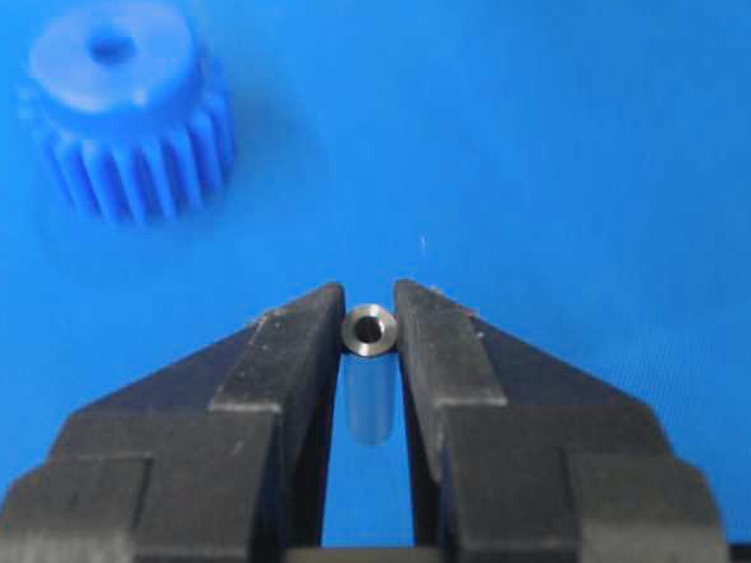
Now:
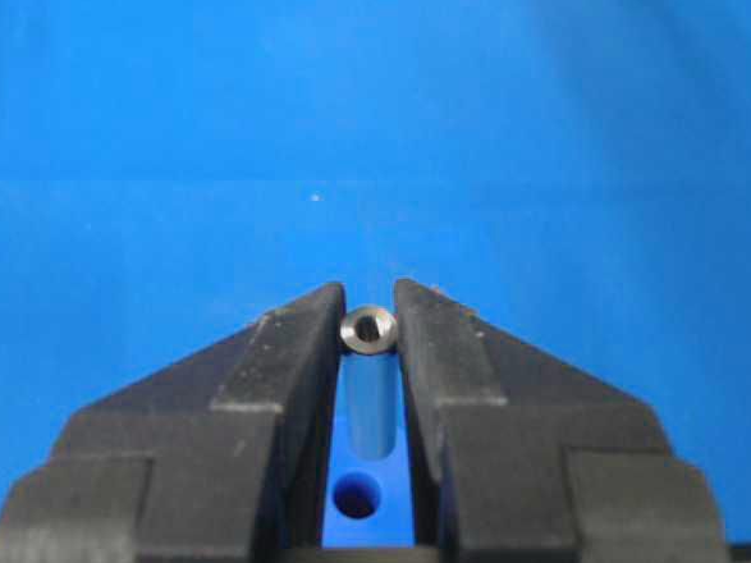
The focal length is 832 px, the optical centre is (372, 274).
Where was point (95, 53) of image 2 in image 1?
out of view
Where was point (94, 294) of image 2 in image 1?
out of view
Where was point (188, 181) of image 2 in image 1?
out of view
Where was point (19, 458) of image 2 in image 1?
out of view
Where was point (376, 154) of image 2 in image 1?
out of view
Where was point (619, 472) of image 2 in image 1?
on the gripper
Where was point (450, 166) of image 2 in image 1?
out of view
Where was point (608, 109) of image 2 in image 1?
out of view
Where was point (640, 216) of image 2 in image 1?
out of view
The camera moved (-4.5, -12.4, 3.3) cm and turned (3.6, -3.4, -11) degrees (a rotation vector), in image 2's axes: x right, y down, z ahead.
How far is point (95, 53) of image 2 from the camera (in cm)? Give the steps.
Match in image 1: out of view, so can't triangulate
Depth by eye ≈ 39.6 cm
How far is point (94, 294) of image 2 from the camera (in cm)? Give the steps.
Match in image 1: out of view, so can't triangulate
Depth by eye ≈ 31.1 cm
